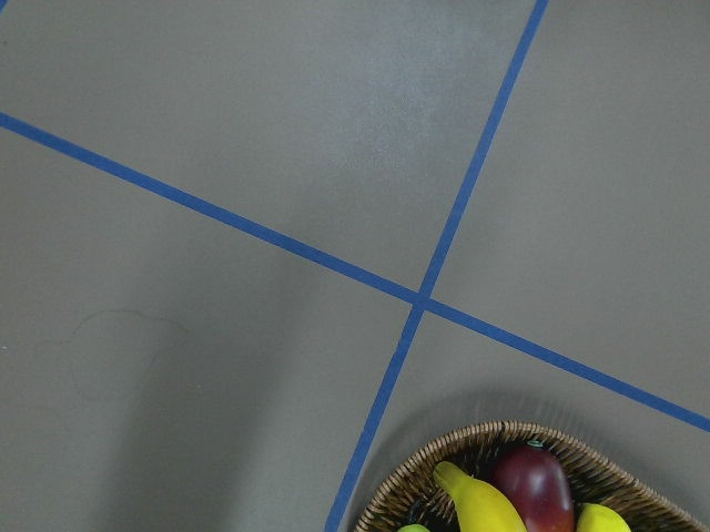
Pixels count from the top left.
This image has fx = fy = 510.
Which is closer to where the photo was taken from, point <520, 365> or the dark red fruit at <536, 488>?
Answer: Should be the dark red fruit at <536, 488>.
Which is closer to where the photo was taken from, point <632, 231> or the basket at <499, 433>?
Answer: Should be the basket at <499, 433>.
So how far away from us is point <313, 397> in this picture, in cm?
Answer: It's 38.4 centimeters away.
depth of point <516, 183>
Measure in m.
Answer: Roughly 0.423 meters.
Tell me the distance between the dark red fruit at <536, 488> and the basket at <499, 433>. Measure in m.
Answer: It comes to 0.042 meters.
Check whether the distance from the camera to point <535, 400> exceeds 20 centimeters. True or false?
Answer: true
